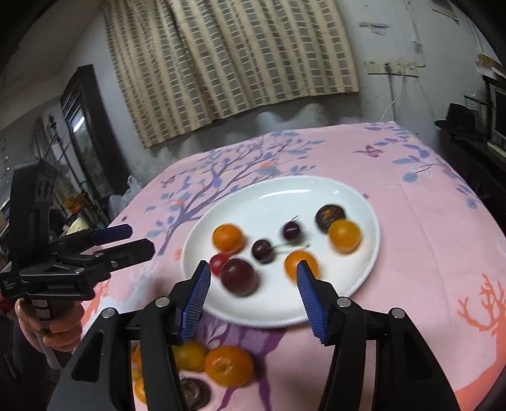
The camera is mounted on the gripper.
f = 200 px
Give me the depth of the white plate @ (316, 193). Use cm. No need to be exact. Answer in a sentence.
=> Relative to the camera, the white plate @ (316, 193) sits at a depth of 30 centimetres.
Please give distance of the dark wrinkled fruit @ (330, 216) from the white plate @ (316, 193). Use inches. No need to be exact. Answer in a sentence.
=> The estimated distance from the white plate @ (316, 193) to the dark wrinkled fruit @ (330, 216) is 3 inches.
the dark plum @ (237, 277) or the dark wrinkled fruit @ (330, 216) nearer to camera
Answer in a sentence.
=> Of the dark plum @ (237, 277) and the dark wrinkled fruit @ (330, 216), the camera is closer to the dark plum.
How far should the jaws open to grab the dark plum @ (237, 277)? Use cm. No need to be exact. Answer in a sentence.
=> The dark plum @ (237, 277) is approximately 4 centimetres in width.
